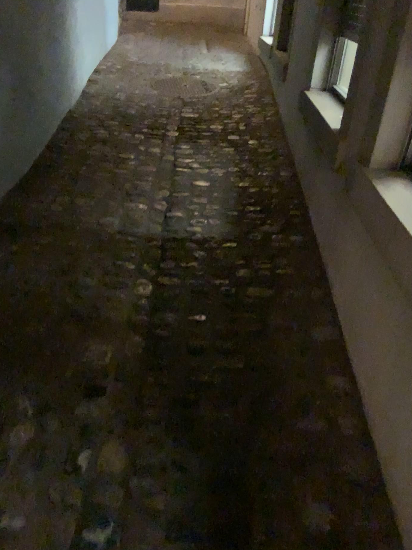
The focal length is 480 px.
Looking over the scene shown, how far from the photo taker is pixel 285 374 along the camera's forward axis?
1.66 metres

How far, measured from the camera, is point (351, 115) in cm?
192

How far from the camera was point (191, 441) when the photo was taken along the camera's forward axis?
1.43 metres

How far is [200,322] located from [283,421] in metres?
0.53

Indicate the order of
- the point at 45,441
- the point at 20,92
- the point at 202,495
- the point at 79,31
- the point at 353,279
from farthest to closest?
the point at 79,31 > the point at 20,92 > the point at 353,279 > the point at 45,441 > the point at 202,495

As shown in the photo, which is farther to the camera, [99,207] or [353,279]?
[99,207]

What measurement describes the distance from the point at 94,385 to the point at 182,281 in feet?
2.15

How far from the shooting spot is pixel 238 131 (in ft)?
12.3

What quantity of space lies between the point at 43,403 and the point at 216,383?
0.56 m

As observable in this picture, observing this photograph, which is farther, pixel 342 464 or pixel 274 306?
pixel 274 306

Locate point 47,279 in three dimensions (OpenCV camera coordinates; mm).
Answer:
(-668, 20, 2006)

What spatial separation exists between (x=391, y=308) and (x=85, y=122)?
3.02 m

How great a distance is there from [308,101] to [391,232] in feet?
5.29

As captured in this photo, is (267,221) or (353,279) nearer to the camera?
(353,279)

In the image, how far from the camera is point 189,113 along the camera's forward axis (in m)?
4.08

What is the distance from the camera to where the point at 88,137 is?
3398 millimetres

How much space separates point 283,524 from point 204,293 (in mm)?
986

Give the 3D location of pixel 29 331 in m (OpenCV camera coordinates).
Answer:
(-0.65, 0.21, 1.75)

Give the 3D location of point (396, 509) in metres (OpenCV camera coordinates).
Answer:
(0.49, 0.60, 1.24)

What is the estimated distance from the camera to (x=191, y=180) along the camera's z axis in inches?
115

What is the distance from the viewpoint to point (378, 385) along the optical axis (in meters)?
1.41

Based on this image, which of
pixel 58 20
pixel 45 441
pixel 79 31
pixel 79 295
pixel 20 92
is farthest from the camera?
pixel 79 31

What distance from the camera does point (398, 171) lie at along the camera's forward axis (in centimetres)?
157
